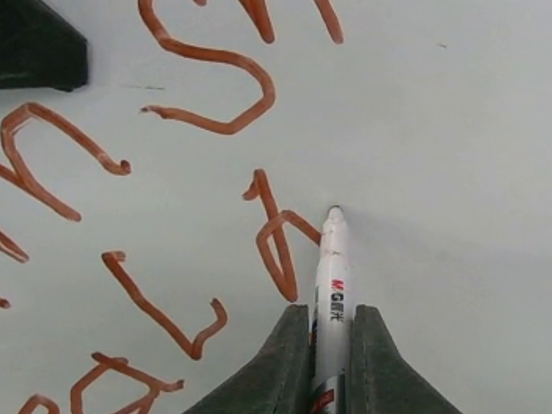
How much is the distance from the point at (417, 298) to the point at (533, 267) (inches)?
1.6 inches
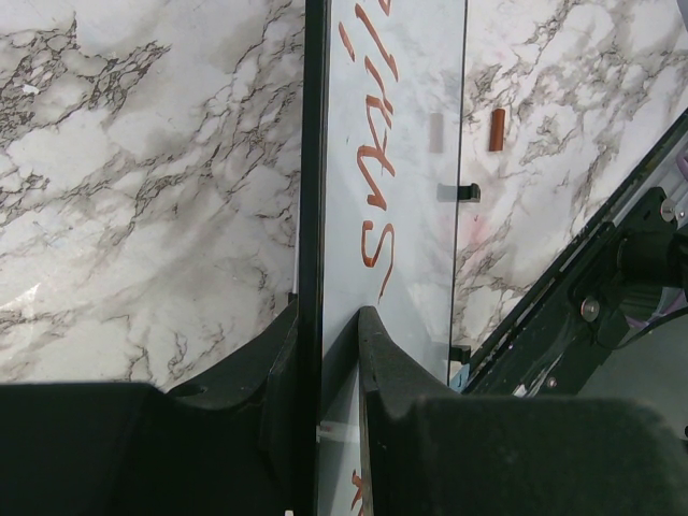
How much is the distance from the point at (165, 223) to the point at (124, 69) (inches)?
4.2 inches
